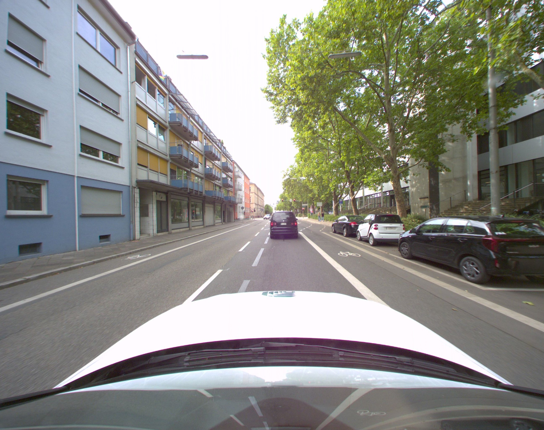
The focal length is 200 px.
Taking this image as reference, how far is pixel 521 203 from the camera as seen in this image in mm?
13540

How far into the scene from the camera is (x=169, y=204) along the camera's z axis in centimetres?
1695

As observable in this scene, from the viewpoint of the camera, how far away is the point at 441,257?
531 centimetres

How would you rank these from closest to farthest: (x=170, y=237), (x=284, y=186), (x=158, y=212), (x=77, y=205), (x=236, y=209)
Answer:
(x=77, y=205)
(x=170, y=237)
(x=158, y=212)
(x=236, y=209)
(x=284, y=186)

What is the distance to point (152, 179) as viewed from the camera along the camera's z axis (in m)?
14.9

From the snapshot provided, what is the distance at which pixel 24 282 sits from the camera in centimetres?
541

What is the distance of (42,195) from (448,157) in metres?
28.9

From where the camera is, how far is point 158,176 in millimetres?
15655

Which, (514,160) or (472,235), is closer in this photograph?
(472,235)

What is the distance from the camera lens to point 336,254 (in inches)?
299

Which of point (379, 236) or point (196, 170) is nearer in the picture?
point (379, 236)

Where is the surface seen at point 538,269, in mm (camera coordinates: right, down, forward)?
(5238, 1086, 4054)

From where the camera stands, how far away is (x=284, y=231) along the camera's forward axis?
11967 mm

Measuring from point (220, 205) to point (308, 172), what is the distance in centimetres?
1543

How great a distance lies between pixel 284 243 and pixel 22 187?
11860 mm

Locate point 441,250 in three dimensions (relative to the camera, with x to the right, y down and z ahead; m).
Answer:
(4.38, 0.96, 5.40)

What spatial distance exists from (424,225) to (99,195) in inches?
566

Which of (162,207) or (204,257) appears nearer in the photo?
(204,257)

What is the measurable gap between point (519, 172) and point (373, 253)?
72.8ft

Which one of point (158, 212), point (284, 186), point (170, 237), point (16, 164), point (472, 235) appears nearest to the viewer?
point (472, 235)

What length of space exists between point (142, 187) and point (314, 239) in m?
11.9

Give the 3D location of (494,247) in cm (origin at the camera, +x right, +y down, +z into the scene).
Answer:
(455, 69, 425)

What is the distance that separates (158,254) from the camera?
28.4 feet
